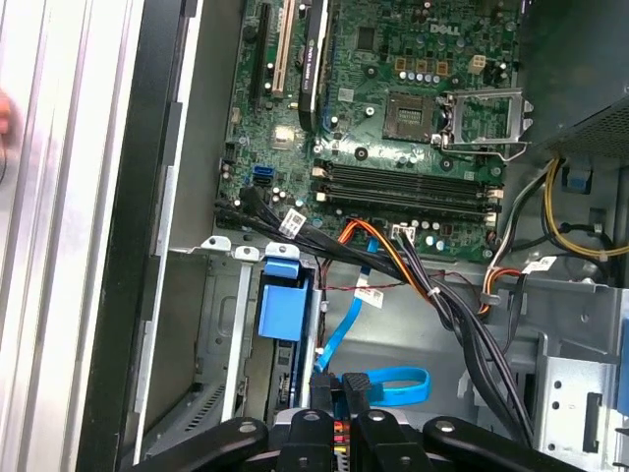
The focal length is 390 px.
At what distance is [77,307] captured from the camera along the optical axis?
0.361 m

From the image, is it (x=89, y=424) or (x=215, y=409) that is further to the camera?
(x=215, y=409)

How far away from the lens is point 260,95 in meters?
0.345

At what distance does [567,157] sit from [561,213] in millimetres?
52

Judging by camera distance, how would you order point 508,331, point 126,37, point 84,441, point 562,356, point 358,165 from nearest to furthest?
point 84,441 → point 562,356 → point 508,331 → point 358,165 → point 126,37

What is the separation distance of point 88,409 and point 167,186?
0.364ft

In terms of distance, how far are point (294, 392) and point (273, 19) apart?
0.315 metres

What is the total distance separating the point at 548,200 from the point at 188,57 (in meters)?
0.284

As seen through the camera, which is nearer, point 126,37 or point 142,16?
point 142,16

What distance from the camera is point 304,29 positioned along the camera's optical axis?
345mm

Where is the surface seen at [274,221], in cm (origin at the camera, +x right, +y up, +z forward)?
(-2.7, 1.3, 27.9)

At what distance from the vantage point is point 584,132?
26.6 centimetres

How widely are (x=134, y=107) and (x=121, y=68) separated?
0.234 m

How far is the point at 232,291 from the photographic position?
353 millimetres

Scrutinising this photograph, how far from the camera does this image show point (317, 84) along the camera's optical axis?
27.6cm

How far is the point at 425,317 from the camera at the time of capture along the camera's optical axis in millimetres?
353

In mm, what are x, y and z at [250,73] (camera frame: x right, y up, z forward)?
(-55, 149, 346)

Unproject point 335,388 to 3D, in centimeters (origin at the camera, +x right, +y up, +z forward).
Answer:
(0.9, -5.8, 15.3)

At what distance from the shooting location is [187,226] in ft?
0.834

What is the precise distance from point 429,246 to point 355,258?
9.0 centimetres

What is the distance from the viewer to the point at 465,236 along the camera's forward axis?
33.6 cm

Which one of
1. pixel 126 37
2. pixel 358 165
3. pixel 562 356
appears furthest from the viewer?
pixel 126 37
